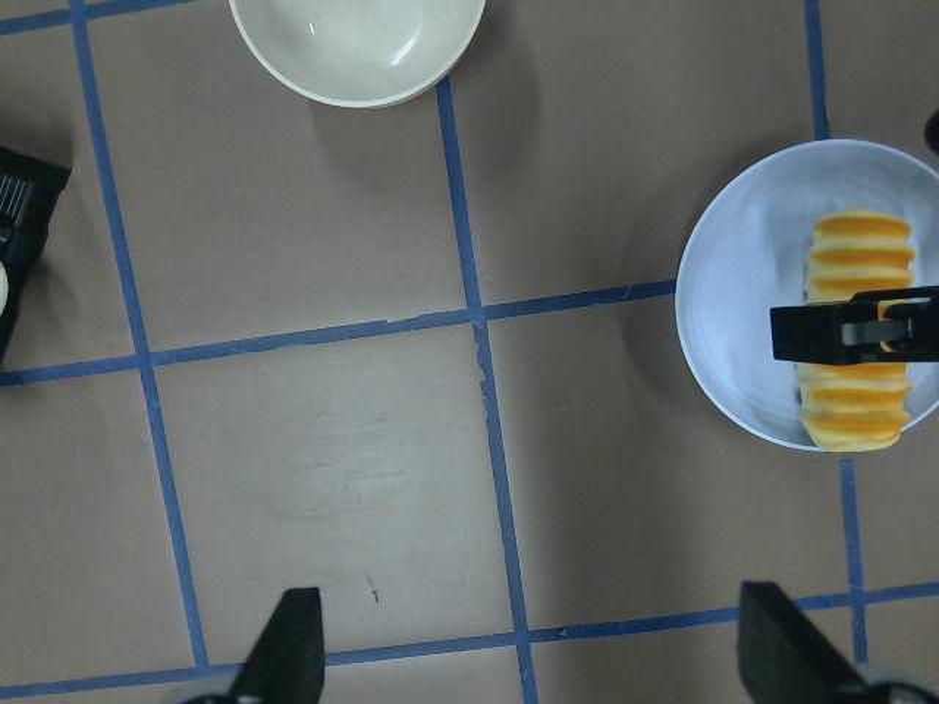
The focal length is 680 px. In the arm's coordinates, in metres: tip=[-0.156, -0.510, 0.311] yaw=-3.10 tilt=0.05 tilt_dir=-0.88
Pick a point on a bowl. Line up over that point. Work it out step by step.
Bowl: pixel (344, 52)
Where the gripper would land: (509, 404)
Gap right in the picture: about -0.102 m
Gap up in the picture: about 0.236 m
Picture right, in the arm's axes = (cos(yaw), sin(yaw)) = (cos(-3.10), sin(-3.10)) = (-0.999, -0.042)
Picture up, in the arm's axes = (-sin(yaw), cos(yaw)) = (0.042, -0.999)
Move = gap right * picture right + gap up * picture up = -0.102 * (-0.999, -0.042) + 0.236 * (0.042, -0.999) = (0.112, -0.231) m
New position = tip + move = (-0.156, -0.510) + (0.112, -0.231) = (-0.044, -0.741) m
Distance to move = sqrt(0.112^2 + (-0.231)^2) = 0.257 m
Lined up to begin with (within 0.02 m)? 0.257 >= 0.02, so no
